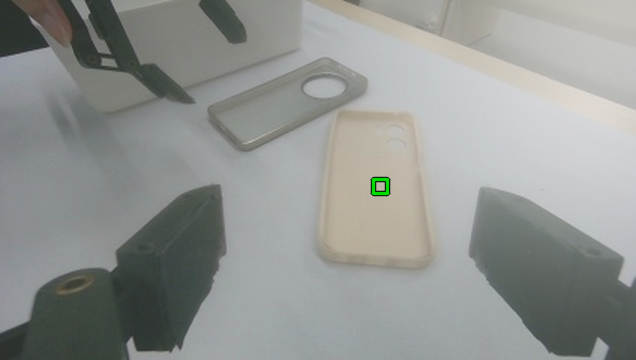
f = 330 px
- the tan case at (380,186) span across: 8 centimeters
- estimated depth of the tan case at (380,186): 27 centimeters
